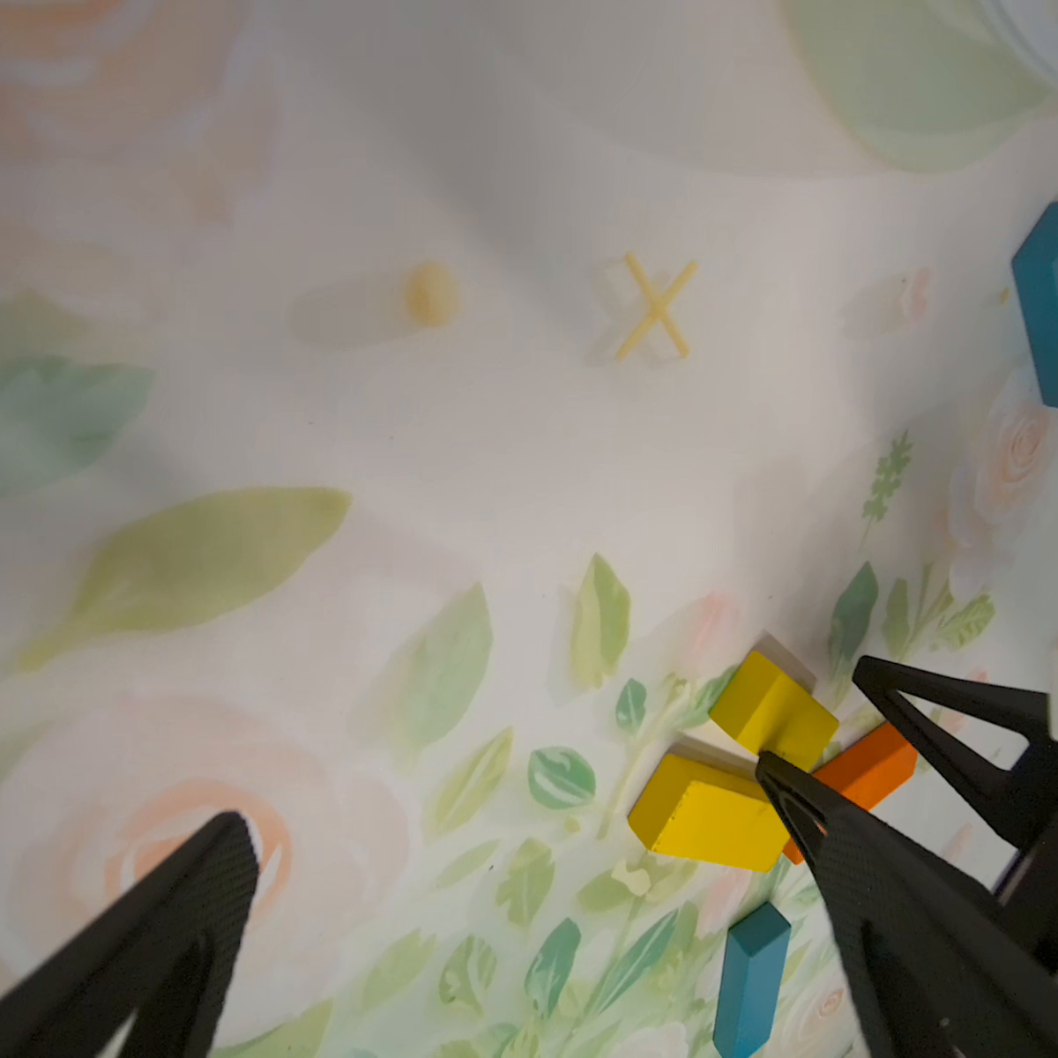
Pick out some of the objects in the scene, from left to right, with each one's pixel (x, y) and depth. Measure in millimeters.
small yellow ball: [433, 294]; 127 mm
yellow block: [703, 812]; 220 mm
blue block: [756, 946]; 285 mm
yellow block: [762, 708]; 221 mm

